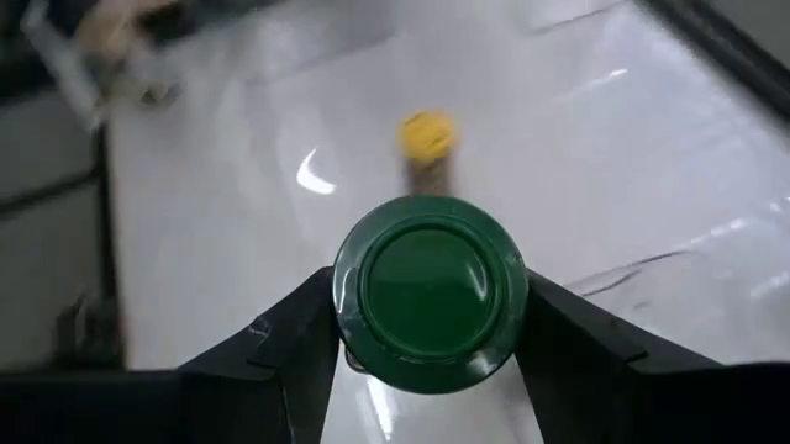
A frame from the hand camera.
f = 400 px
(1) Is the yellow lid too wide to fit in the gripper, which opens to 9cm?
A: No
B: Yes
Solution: A: No
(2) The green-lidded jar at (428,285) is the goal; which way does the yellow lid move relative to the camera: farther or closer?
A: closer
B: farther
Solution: A: closer
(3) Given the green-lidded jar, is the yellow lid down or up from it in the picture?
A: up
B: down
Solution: A: up
